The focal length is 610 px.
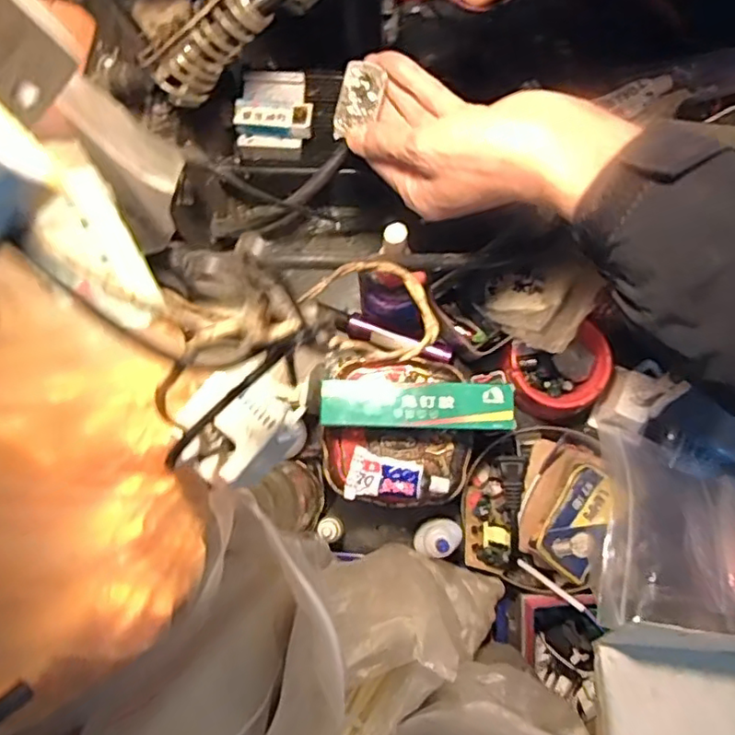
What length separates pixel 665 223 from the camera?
289 mm

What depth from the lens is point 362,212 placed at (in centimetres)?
55.5

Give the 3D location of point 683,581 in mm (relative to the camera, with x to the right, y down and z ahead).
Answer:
(233, 158, 447)

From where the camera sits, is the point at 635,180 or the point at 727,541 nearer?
the point at 635,180

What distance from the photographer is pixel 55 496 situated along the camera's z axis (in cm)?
20.3

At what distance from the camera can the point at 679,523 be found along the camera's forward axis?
473 millimetres

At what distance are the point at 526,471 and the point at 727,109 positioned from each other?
0.37 m

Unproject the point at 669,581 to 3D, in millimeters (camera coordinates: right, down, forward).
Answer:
(224, 159, 450)

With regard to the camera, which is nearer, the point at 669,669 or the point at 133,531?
the point at 133,531

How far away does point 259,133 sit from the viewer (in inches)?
19.57

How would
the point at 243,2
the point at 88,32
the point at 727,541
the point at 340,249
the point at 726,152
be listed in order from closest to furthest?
the point at 726,152 < the point at 88,32 < the point at 243,2 < the point at 727,541 < the point at 340,249

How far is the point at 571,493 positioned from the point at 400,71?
1.071ft

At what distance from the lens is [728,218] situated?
0.28 m

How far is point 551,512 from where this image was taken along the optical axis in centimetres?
47.2

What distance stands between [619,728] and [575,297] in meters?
0.28

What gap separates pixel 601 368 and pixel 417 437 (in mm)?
163

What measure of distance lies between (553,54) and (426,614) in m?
0.57

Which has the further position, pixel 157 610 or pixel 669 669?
pixel 669 669

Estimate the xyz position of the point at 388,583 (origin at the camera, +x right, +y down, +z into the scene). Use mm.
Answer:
(12, 122, 342)

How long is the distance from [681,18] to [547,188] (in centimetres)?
42.6

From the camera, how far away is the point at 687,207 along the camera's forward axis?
0.28 m

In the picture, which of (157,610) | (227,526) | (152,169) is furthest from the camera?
(152,169)

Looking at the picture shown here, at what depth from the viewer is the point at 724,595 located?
1.449ft
